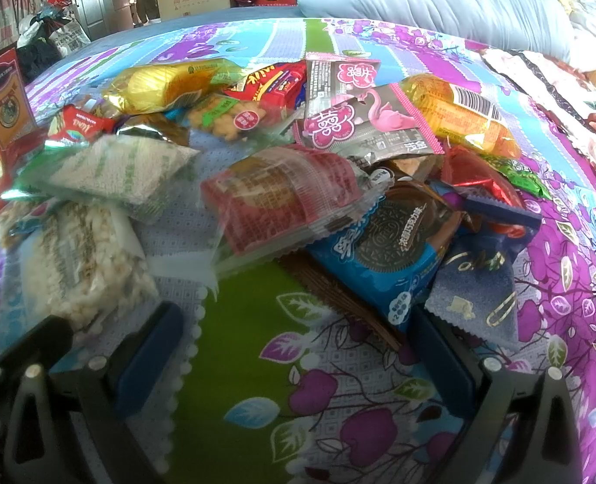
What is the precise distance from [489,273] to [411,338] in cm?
4.5

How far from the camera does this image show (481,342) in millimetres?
86

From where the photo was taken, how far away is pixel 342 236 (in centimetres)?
10.4

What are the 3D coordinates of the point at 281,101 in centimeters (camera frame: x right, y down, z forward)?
(-1.1, -9.8, 16.7)

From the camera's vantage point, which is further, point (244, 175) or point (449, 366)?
point (244, 175)

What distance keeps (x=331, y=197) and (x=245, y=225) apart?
0.031 m

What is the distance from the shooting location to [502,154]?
155 millimetres

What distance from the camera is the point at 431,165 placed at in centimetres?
12.3

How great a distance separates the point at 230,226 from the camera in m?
0.090

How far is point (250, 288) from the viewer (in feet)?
0.349

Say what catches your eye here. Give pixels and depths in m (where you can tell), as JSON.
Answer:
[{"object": "blue cookie pack", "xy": [384, 258], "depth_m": 0.097}, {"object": "red-printed clear pack", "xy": [285, 200]}]

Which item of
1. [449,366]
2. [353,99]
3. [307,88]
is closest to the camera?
[449,366]

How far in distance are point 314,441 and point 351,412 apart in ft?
0.053

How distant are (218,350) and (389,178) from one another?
10.5cm

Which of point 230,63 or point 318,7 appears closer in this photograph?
point 230,63

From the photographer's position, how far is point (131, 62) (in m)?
0.321

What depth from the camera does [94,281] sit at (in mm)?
91

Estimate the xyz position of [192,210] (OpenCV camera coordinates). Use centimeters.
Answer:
(-5.5, -1.7, 13.2)
